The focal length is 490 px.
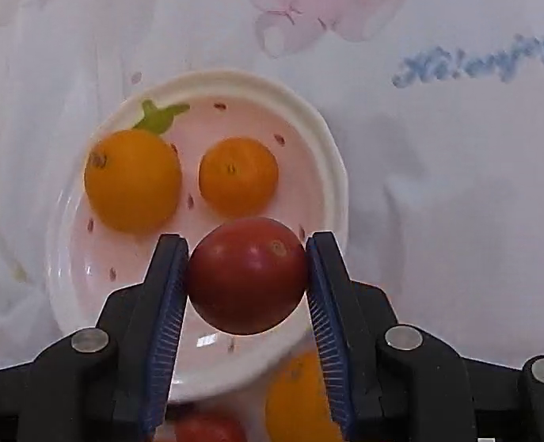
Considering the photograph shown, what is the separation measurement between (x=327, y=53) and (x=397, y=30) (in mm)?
45

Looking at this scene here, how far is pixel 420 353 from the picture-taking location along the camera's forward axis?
7.5 centimetres

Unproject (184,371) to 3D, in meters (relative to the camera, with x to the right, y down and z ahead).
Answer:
(-0.045, 0.081, 0.250)

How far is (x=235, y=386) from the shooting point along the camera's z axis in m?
0.225

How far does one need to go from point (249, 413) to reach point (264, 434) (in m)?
0.014

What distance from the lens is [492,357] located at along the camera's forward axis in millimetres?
198

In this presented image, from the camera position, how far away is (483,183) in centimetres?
21.9

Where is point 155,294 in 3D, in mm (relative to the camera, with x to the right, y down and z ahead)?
(-22, 15, 93)

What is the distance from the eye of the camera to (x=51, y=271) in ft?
0.956

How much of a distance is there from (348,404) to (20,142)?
0.355m

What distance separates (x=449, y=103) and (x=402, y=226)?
6.8cm

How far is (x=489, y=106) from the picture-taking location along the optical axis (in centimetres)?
22.6

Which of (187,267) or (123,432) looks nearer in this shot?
(123,432)

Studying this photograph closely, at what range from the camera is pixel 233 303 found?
114mm

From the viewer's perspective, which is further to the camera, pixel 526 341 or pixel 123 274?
pixel 123 274

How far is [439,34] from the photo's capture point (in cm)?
24.7

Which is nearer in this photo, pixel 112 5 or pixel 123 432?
pixel 123 432

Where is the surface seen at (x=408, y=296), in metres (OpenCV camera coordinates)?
(0.064, 0.037, 0.224)

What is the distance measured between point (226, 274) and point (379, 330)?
4.1 cm

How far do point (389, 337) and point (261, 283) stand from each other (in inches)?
1.57

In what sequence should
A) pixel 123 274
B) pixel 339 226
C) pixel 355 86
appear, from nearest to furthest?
pixel 339 226, pixel 355 86, pixel 123 274

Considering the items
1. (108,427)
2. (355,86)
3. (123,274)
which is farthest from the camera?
(123,274)

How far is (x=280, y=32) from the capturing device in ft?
0.986
